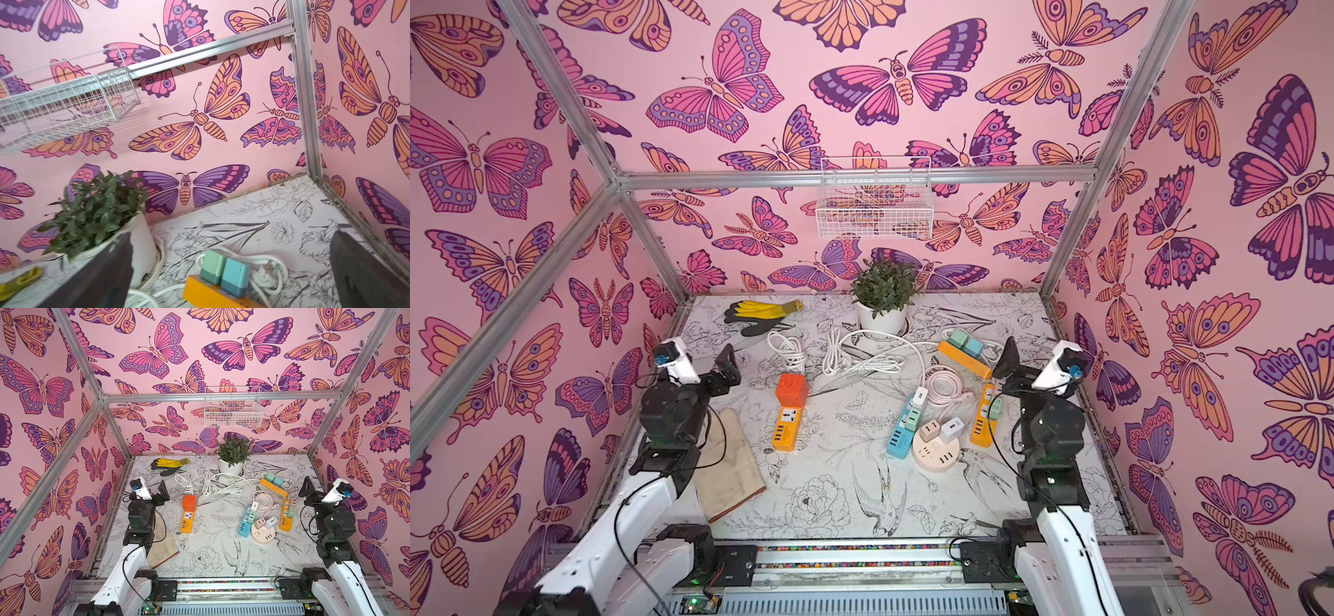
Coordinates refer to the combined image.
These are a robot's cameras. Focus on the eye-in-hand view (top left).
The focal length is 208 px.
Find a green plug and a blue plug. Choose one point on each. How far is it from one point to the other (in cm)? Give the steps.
Green plug: pixel (212, 266), depth: about 38.9 cm
Blue plug: pixel (234, 277), depth: about 36.2 cm
Offset across the image: about 4.1 cm
Depth offset = 38.9 - 36.2 = 2.7 cm
Distance = sqrt(offset across the image^2 + depth offset^2) = sqrt(4.1^2 + 2.7^2) = 4.9 cm
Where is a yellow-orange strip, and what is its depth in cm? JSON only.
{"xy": [212, 296], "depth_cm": 34.0}
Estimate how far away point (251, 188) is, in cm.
67.3
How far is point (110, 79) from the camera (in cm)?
50.3
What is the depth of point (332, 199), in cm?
54.1
